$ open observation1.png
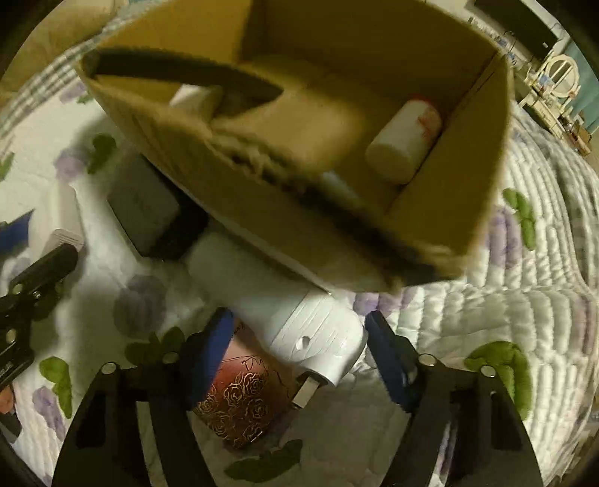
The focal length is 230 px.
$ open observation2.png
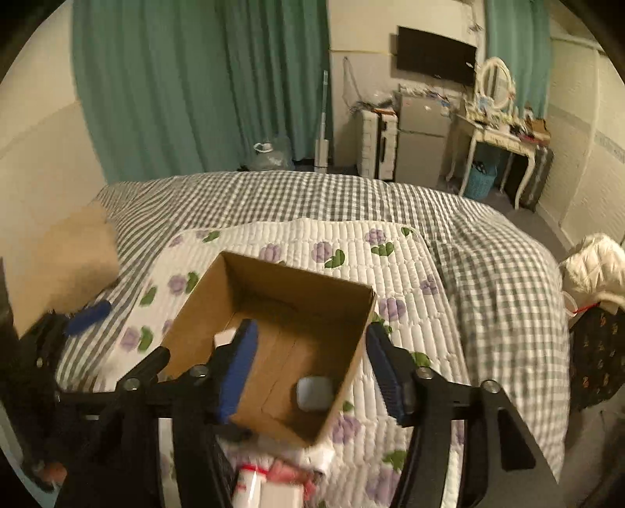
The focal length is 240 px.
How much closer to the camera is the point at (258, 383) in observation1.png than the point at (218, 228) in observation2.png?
40.9 cm
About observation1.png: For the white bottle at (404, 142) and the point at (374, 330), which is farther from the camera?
the white bottle at (404, 142)
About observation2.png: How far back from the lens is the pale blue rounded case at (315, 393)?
29.1 cm
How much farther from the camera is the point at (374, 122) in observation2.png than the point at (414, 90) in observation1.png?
138.6 cm
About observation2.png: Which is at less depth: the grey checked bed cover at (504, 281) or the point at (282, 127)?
the grey checked bed cover at (504, 281)
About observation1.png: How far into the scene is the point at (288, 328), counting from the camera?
9.6 cm
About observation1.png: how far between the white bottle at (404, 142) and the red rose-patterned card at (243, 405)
18.5 cm
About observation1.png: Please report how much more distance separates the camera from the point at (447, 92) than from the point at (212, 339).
3.9 cm
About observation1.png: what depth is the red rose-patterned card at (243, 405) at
10.9 cm
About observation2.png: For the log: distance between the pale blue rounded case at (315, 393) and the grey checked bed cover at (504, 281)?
30.9 cm
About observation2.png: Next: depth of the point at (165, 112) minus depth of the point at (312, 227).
57.1 cm
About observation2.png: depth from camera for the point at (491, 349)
21.8 cm
